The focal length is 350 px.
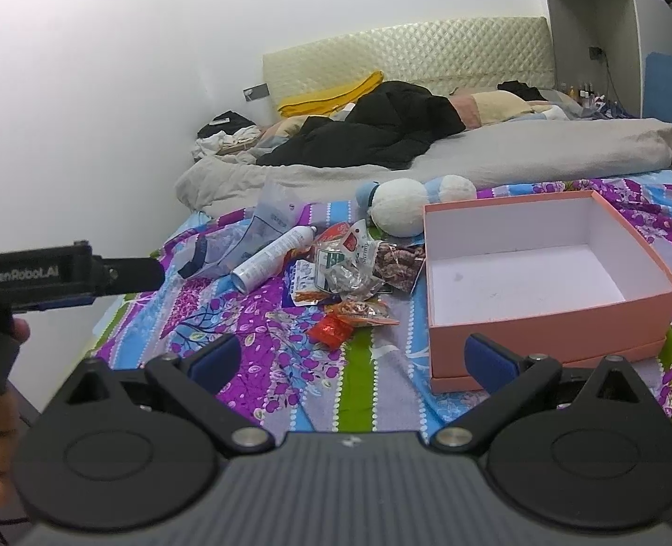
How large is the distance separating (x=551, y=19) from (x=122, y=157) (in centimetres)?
258.1

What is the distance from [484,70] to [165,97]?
6.247 feet

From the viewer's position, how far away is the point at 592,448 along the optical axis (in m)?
0.044

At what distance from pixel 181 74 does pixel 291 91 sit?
0.737 m

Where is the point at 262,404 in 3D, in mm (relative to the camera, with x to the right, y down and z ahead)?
(-105, 185, 462)

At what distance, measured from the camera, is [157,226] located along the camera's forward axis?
163.6 cm

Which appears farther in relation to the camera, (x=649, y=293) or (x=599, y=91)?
(x=599, y=91)

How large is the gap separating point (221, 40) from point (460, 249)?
2.227m

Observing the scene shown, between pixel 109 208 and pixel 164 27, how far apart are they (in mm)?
1238

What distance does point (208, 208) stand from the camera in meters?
1.172

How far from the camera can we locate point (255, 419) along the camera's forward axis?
0.447m

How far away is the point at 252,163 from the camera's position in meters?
1.254

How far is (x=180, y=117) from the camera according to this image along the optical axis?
182.6 centimetres

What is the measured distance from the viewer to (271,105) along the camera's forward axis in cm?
212.6

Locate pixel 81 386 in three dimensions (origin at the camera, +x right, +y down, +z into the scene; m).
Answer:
(-0.065, 0.030, 0.068)

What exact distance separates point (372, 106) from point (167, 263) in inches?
32.77

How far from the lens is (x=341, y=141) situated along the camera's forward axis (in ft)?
3.308

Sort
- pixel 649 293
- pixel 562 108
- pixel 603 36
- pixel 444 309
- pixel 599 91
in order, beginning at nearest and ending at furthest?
pixel 649 293 < pixel 444 309 < pixel 562 108 < pixel 603 36 < pixel 599 91

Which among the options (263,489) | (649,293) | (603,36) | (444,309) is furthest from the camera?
(603,36)

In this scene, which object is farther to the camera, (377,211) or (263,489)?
(377,211)

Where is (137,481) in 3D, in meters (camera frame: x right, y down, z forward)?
(-0.032, 0.034, 0.042)

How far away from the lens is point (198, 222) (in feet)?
3.654
